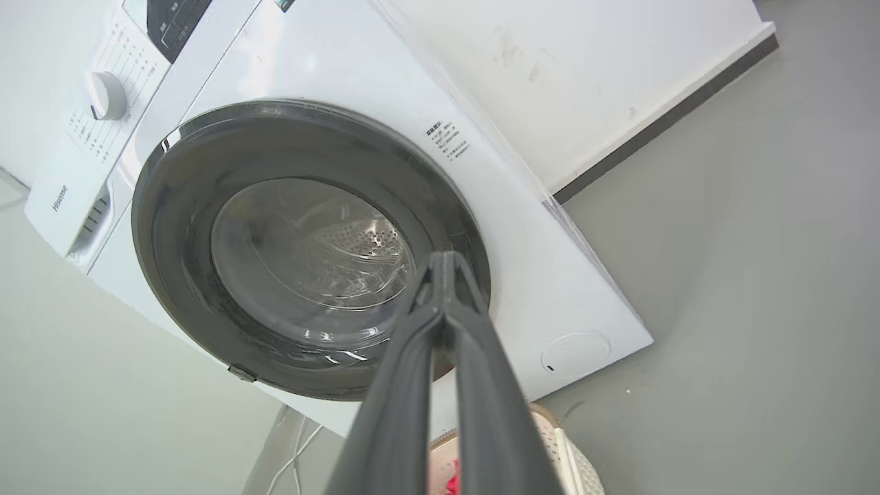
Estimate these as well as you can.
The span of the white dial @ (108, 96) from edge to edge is 3.9cm.
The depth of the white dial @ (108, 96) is 38.0cm.
